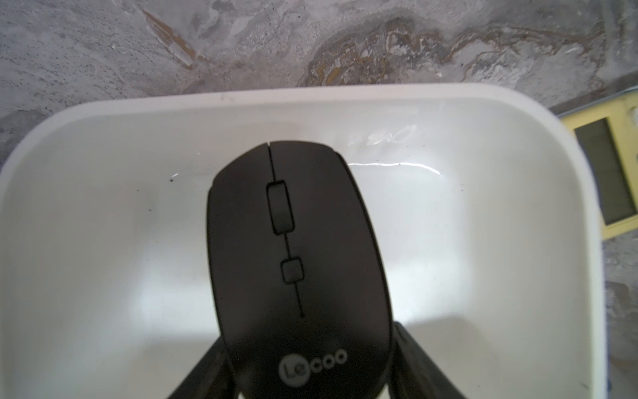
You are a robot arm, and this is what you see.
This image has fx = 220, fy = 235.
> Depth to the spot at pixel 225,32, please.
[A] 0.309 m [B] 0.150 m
B
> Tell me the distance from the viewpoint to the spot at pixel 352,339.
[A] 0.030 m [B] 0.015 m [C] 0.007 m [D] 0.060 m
D
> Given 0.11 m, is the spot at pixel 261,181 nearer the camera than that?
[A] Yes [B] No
A
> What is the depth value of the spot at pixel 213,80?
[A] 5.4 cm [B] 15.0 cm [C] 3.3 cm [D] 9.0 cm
B
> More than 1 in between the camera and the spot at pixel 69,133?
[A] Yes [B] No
A
